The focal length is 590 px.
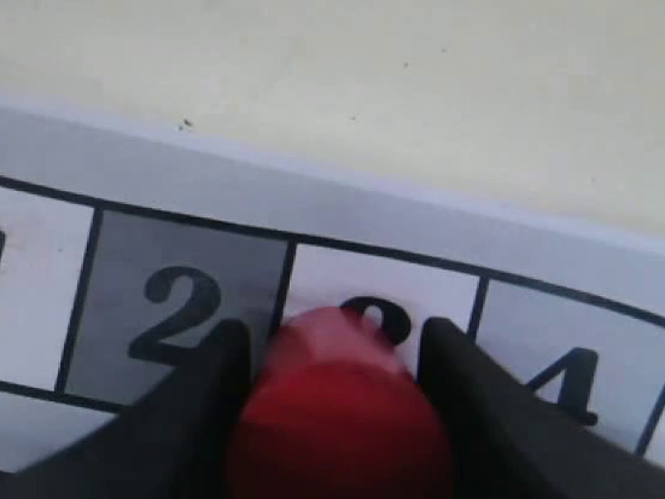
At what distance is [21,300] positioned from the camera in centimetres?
13.9

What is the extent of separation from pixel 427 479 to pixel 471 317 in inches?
2.43

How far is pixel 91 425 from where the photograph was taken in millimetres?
141

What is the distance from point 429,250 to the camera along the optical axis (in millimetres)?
141

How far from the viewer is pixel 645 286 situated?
144mm

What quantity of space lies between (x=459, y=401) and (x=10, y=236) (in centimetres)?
10.9

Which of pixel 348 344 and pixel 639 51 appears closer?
pixel 348 344

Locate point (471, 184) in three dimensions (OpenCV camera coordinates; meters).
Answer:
(0.033, -0.016, 0.142)

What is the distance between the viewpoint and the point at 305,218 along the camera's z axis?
0.141 meters

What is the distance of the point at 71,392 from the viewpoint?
0.459 feet

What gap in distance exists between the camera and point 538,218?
0.142m

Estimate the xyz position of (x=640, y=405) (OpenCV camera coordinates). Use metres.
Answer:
(0.072, 0.036, 0.144)

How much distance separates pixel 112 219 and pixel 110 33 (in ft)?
0.143

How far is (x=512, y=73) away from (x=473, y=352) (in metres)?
0.075

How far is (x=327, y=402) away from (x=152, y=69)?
93mm

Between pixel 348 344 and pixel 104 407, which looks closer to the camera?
pixel 348 344

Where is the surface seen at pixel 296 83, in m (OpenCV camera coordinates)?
(-0.009, -0.039, 0.140)

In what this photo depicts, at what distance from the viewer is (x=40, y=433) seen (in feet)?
0.459

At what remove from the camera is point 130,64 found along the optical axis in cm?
13.8

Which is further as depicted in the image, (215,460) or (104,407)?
(104,407)

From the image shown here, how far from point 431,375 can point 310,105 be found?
0.069 meters
